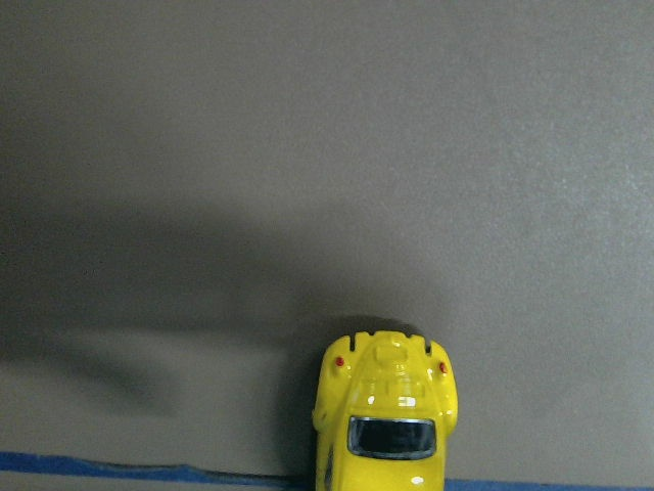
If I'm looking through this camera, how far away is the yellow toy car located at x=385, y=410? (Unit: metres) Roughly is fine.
~0.14 meters
